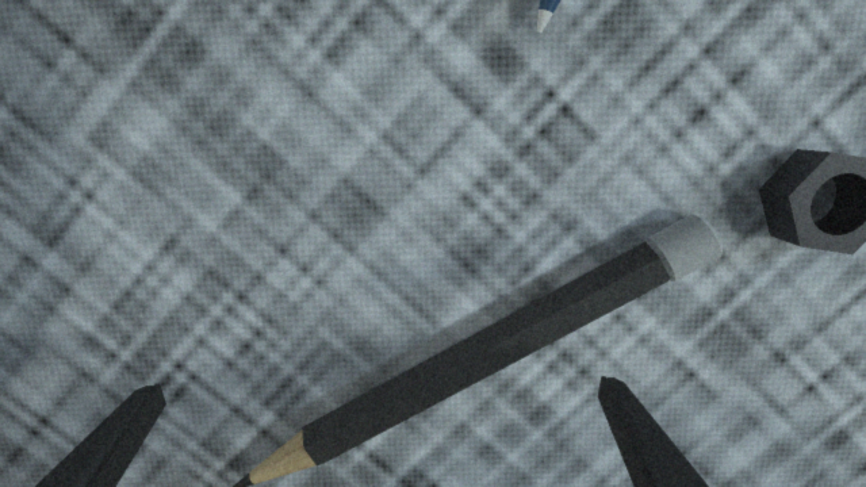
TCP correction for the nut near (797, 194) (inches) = 3.2 to the right; 1.3 up
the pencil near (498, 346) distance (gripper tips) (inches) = 1.1
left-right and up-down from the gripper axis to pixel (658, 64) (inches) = 2.2 to the right; 2.1 up
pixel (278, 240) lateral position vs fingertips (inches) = 1.0 to the left
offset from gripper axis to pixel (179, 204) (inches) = 1.8 to the left; 1.0 up
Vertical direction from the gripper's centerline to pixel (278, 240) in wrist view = up
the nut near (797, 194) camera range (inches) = 4.1
